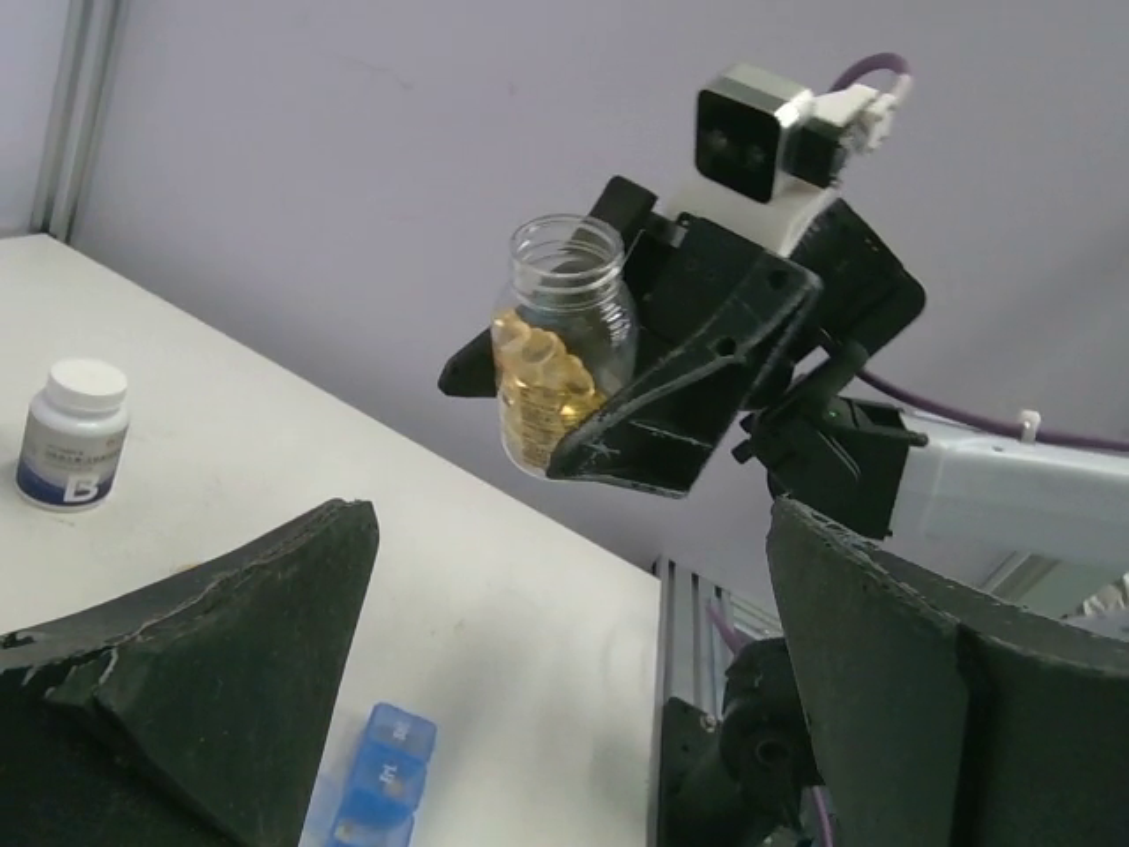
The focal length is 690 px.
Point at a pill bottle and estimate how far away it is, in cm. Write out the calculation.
Pixel: (76, 427)
Opposite edges: (55, 509), (93, 360)
Size in pixels = sqrt((93 - 55)^2 + (509 - 360)^2) = 154 px
Real size ≈ 9.4 cm
Depth = focal length * real size / size in pixels = 690 * 9.4 / 154 = 42.1 cm
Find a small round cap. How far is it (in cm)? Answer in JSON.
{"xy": [80, 383], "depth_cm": 39.5}
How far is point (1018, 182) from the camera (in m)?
0.56
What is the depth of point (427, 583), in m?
0.53
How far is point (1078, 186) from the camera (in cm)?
55.6
